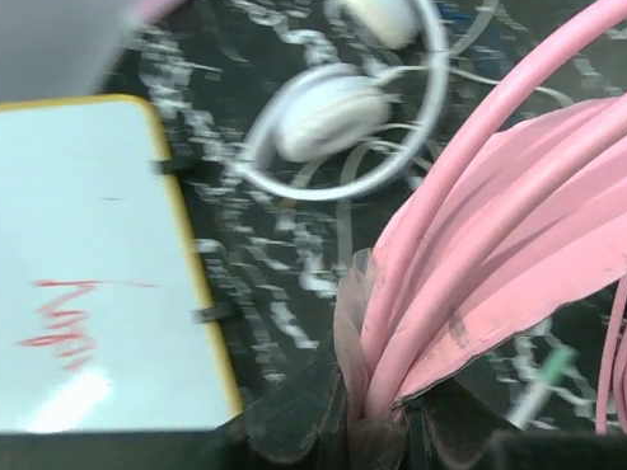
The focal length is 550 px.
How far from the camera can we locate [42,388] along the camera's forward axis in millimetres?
478

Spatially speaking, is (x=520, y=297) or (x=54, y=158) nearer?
(x=520, y=297)

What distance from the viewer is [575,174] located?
97 mm

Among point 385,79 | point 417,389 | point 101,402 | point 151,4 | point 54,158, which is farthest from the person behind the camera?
point 151,4

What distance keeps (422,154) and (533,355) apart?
0.586 feet

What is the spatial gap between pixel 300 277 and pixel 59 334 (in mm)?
209

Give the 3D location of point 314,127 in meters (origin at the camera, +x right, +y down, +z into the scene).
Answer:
(0.002, -0.078, 0.411)

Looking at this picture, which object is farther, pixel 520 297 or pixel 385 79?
pixel 385 79

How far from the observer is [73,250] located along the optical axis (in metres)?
0.517

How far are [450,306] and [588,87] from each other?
0.341 meters

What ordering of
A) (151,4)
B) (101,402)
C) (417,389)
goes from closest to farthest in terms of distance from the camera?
(417,389)
(101,402)
(151,4)

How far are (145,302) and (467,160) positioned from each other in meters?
0.460

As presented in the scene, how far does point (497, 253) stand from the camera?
9.7 cm

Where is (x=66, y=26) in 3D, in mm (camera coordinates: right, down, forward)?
(-252, -215, 615)

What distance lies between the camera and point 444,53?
0.391m

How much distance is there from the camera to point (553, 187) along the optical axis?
0.092 metres

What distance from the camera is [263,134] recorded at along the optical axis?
1.460 ft

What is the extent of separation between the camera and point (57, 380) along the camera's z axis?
19.01 inches

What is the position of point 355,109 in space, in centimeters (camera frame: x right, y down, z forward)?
(3.2, -9.1, 40.7)

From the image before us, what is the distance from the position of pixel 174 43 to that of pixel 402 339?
1.826ft

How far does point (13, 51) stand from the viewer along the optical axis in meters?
0.607

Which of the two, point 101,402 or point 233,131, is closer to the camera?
point 101,402

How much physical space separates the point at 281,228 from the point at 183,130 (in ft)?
0.514
